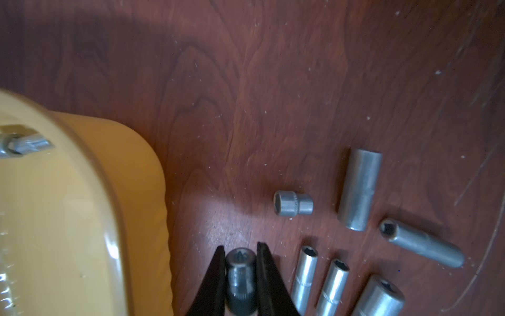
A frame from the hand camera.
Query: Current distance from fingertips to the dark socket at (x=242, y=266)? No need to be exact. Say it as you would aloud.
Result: two centimetres
